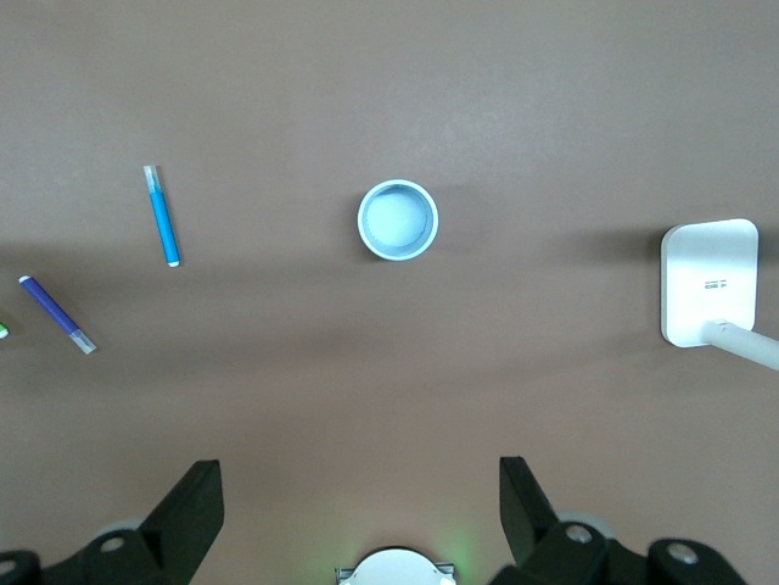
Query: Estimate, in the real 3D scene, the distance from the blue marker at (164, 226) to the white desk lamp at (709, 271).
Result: ~72.0cm
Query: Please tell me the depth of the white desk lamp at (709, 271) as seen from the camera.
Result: ~62.0cm
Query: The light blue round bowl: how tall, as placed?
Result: ~6.4cm
